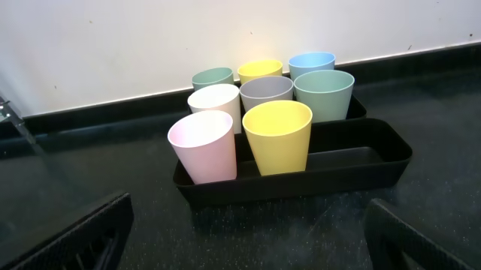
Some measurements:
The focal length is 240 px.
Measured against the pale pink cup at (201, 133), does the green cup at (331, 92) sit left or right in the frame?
right
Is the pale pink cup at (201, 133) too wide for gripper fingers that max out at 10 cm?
no
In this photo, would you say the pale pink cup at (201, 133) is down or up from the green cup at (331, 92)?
down
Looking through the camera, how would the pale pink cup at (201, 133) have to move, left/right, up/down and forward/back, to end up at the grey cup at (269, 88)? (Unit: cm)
right by 9.9 cm, up by 7.4 cm, forward by 8.3 cm
